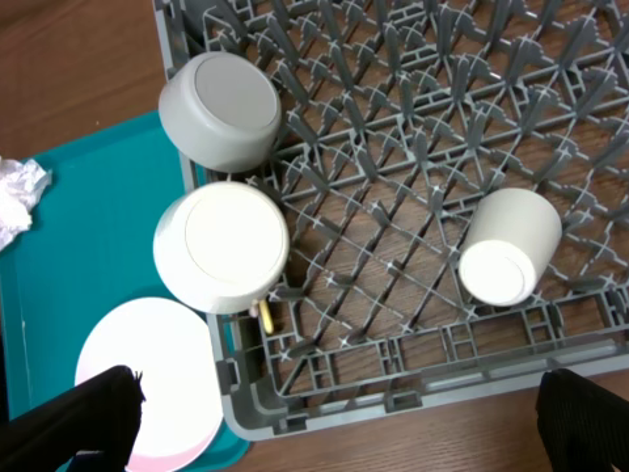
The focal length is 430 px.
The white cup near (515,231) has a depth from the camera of 0.318 m.
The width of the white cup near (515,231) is 0.062 m.
